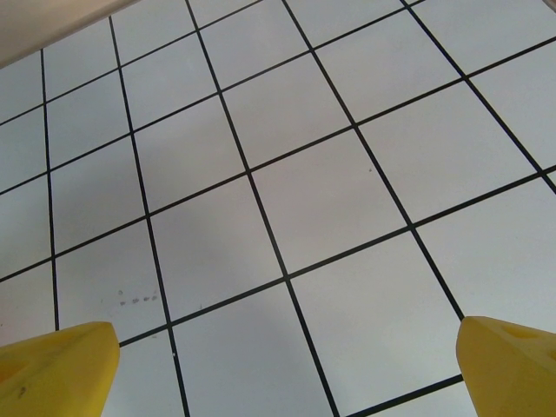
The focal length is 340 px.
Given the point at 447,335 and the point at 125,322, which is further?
the point at 125,322

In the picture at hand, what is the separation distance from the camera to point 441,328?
22.4 cm

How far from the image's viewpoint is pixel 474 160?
260 millimetres

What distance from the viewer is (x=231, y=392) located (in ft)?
0.786

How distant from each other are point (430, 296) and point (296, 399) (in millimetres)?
114

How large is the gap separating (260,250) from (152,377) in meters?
0.124

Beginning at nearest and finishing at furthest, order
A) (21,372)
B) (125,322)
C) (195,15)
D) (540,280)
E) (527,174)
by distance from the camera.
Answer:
1. (21,372)
2. (540,280)
3. (527,174)
4. (125,322)
5. (195,15)

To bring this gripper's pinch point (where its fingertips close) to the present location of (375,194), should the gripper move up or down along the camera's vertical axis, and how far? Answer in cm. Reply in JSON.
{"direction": "up", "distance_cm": 4.8}

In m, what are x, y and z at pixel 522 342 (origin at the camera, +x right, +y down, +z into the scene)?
(0.053, 0.028, 0.073)

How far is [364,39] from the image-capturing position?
327 millimetres

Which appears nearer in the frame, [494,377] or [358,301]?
[494,377]

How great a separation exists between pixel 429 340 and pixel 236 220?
0.167 m

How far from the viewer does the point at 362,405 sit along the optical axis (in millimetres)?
219

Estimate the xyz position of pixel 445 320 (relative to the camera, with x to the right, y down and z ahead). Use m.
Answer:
(0.111, 0.072, 0.226)

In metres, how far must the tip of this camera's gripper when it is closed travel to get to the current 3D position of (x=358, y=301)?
0.162

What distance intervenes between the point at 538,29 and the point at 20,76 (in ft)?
1.850

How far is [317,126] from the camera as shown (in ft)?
0.994

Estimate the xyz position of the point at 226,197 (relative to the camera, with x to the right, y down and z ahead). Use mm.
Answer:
(-44, -13, 298)

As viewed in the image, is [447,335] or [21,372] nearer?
[21,372]

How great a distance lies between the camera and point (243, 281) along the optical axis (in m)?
0.267

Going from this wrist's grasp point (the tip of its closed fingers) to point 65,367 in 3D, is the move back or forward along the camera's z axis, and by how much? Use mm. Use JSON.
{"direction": "back", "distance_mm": 19}

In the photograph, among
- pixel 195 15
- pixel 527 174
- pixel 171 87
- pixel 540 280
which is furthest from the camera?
pixel 195 15

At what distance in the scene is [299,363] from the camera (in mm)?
237

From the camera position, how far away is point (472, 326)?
0.283 feet

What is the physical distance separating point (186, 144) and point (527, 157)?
0.935 ft

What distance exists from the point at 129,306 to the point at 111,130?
0.188 m

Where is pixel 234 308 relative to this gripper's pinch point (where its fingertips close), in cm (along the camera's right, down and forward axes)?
(-3.5, 3.9, 16.8)
